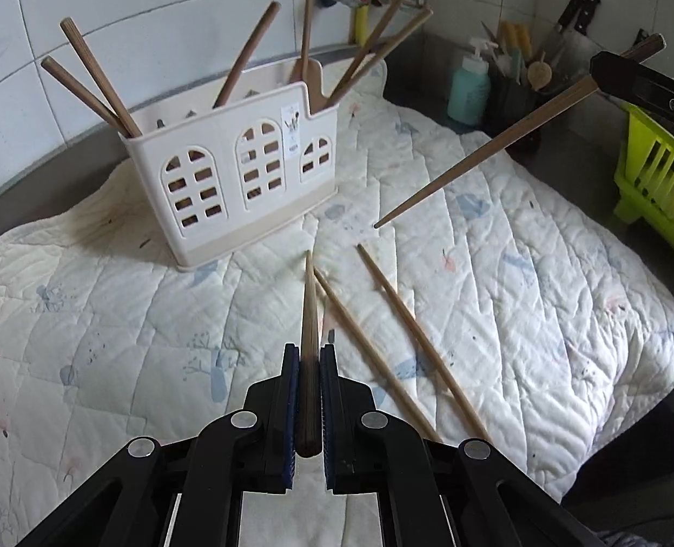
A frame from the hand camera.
- Estimate, in the real 3D scene, the distance from the teal bottle located at (468, 88) to the cream utensil holder located at (243, 174). Reply in plain English.
- ~43.3 centimetres
- Estimate, in the real 3D scene, the distance from point (110, 357) to the quilted mat located at (91, 299). Reply in plain English.
- ~7.6 centimetres
- Estimate, in the real 3D scene, the distance from point (175, 65) to point (258, 257). Reply in plain English.
- ~25.5 centimetres
- Estimate, in the real 3D scene, the distance from point (231, 137) to point (111, 280). Reply in plain English.
- ~19.0 centimetres
- Estimate, in the real 3D scene, the distance from point (428, 391) to point (397, 47). Reply in plain English.
- ~55.7 centimetres
